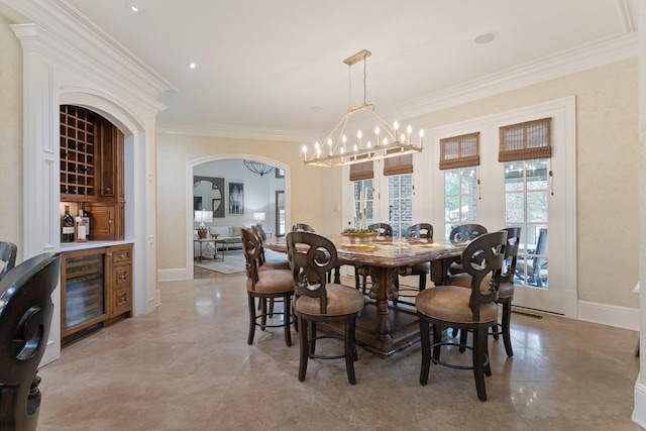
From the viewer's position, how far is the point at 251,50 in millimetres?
3139

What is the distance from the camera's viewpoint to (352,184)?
5703 millimetres

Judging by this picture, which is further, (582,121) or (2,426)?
(582,121)

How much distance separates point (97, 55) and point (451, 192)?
4.30 metres

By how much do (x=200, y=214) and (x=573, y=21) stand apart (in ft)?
32.2

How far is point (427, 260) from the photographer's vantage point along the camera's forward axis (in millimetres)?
2145

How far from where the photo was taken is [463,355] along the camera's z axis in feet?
8.07

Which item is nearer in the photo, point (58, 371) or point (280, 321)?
point (58, 371)

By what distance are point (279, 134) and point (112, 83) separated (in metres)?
3.21

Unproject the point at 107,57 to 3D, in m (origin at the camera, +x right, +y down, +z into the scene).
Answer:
(-2.07, -1.53, 2.99)

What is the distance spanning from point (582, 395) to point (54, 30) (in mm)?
4560

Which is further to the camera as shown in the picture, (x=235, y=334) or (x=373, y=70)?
(x=373, y=70)

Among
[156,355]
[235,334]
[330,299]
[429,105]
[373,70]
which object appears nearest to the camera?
[330,299]

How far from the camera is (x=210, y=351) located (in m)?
2.59

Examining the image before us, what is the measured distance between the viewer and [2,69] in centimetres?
218

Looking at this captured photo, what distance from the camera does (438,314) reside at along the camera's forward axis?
195 centimetres

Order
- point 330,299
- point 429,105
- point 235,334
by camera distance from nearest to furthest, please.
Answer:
point 330,299
point 235,334
point 429,105

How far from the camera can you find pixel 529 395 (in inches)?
75.5

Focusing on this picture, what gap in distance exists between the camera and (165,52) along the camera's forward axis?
315 centimetres

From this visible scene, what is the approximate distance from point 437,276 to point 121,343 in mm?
2831

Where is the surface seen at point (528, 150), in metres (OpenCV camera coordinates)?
(2.36, -0.74, 3.57)

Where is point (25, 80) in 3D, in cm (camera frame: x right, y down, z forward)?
(-220, -100, 230)

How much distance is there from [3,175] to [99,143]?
1.45m
